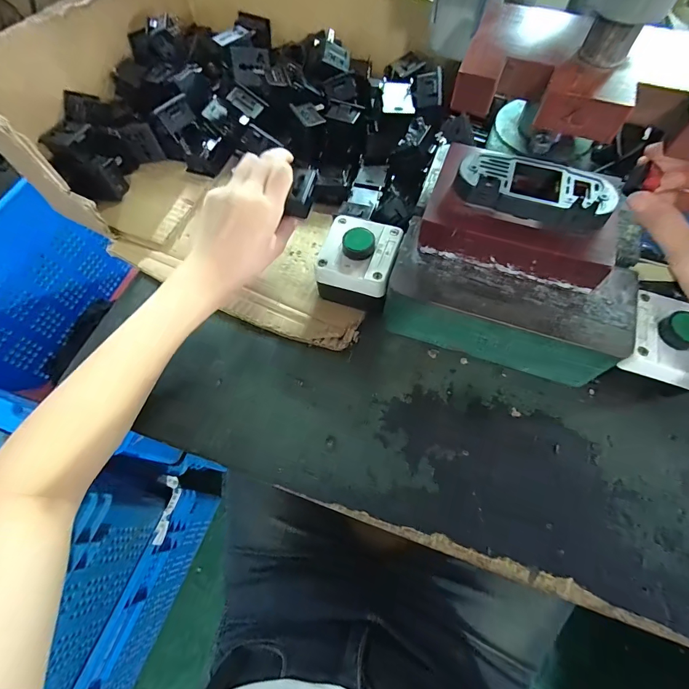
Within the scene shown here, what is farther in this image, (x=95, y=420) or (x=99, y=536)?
(x=99, y=536)

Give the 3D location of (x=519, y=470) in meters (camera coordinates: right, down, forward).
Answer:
(0.145, 0.104, 0.310)

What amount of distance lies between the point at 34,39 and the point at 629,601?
2.307 feet

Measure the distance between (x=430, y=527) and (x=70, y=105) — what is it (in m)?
0.554

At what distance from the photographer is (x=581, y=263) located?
27.5 cm

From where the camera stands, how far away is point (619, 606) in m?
0.268

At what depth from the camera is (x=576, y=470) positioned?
0.307 metres

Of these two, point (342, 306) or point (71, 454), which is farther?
point (342, 306)

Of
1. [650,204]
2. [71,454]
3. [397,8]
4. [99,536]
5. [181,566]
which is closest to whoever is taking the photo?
[650,204]

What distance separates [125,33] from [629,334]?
610 millimetres

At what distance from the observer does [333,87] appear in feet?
1.366

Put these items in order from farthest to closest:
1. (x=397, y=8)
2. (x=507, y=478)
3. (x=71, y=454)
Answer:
(x=397, y=8) → (x=507, y=478) → (x=71, y=454)

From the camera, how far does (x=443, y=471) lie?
308 mm

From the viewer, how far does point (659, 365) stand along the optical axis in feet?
0.942

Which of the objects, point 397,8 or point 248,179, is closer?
point 248,179

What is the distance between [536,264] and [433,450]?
0.170 metres

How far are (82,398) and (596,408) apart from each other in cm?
42.2

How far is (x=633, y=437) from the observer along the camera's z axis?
313mm

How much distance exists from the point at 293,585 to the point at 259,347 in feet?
0.956

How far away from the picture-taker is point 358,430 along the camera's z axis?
321mm

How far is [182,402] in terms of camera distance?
13.04 inches

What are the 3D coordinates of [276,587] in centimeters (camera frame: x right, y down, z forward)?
(-8.0, 28.5, 43.8)

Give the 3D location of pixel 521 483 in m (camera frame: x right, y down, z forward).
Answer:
(0.144, 0.114, 0.305)
